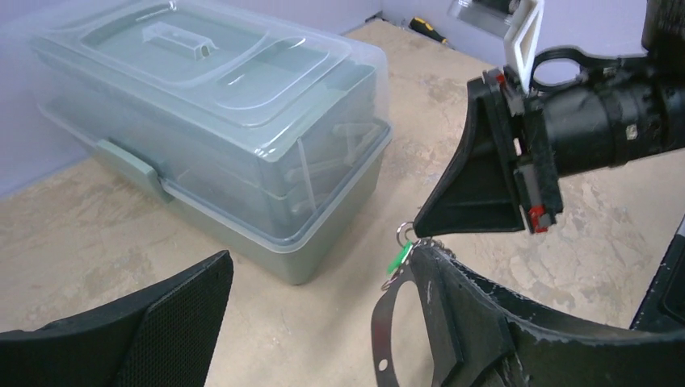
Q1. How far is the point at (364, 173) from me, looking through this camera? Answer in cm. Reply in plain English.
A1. Relative to the camera, the point at (364, 173) sits at a depth of 37.8 centimetres.

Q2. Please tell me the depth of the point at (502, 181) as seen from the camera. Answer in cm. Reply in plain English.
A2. In this image, the depth of the point at (502, 181) is roughly 23.4 centimetres.

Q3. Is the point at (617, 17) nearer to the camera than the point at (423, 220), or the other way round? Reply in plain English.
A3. Comparing how far the point at (423, 220) and the point at (617, 17) are from the camera, the nearer is the point at (423, 220).

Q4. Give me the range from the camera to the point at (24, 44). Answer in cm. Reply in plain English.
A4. From the viewpoint of this photo, the point at (24, 44) is 37.0 centimetres away.

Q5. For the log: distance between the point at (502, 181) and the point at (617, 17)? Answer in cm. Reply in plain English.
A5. The point at (502, 181) and the point at (617, 17) are 56.5 centimetres apart.

